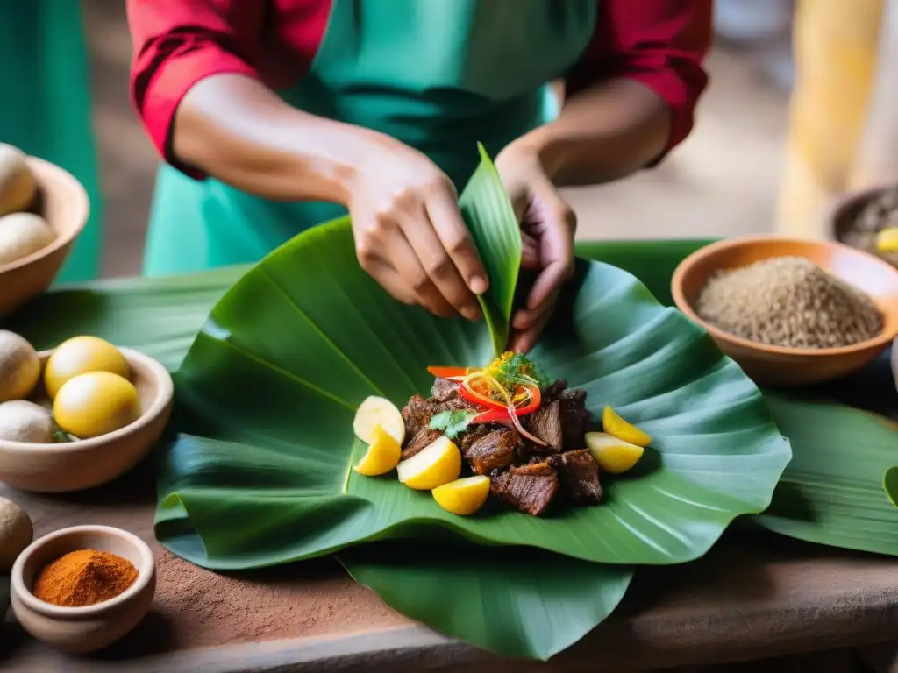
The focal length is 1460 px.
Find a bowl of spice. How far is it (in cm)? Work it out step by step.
Location: (83, 587)
Edges: (13, 606), (153, 567)
Span in pixels = sqrt((153 - 13)**2 + (606 - 567)**2) = 145 px
Real span ~ 8.3 cm
Distance = focal length * real span / span in pixels = 1460 * 8.3 / 145 = 83.6 cm
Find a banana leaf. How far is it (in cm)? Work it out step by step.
Location: (385, 347)
Edges: (183, 406), (772, 423)
Span in pixels = sqrt((772 - 183)**2 + (423 - 406)**2) = 589 px
Real span ~ 40.7 cm
Distance = focal length * real span / span in pixels = 1460 * 40.7 / 589 = 100.9 cm
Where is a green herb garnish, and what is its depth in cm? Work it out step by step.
Location: (516, 371)
Edges: (488, 366), (551, 381)
Span in pixels = sqrt((551 - 488)**2 + (381 - 366)**2) = 65 px
Real span ~ 4.3 cm
Distance = focal length * real span / span in pixels = 1460 * 4.3 / 65 = 96.6 cm
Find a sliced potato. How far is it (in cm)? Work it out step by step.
Location: (612, 452)
Edges: (587, 442), (637, 462)
Span in pixels = sqrt((637 - 587)**2 + (462 - 442)**2) = 54 px
Real span ~ 3.6 cm
Distance = focal length * real span / span in pixels = 1460 * 3.6 / 54 = 97.3 cm
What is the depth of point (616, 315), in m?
1.05
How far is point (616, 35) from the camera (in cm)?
127.2
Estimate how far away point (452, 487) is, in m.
0.91
